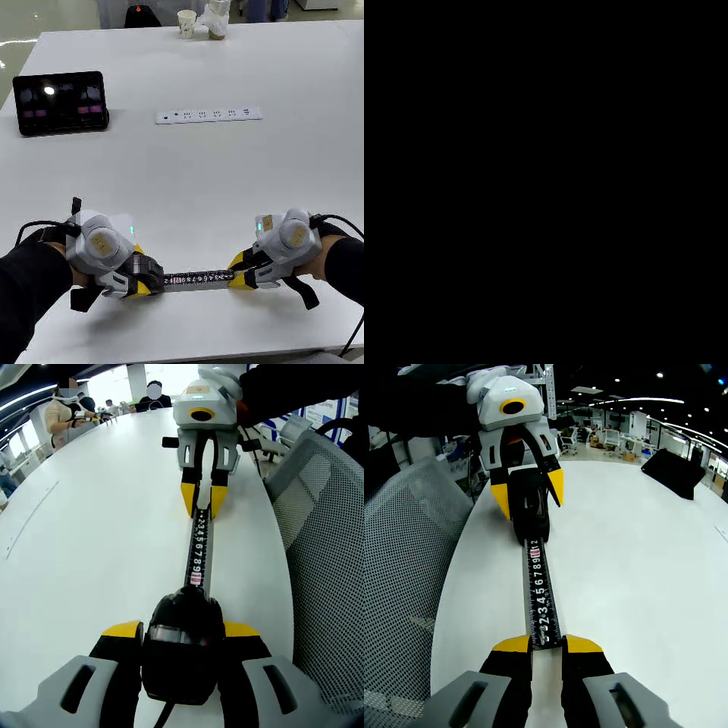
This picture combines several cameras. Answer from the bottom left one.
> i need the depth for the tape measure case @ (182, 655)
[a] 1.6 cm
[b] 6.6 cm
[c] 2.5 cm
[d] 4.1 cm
b
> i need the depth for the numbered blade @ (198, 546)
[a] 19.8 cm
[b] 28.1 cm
a
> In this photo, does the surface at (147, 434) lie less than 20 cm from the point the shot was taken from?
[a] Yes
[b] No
b
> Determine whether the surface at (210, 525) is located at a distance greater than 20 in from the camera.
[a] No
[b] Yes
a
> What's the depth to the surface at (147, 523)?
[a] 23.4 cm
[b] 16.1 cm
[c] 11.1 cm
a
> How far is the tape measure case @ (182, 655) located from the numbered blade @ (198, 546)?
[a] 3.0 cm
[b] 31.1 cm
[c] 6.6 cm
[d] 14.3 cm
d
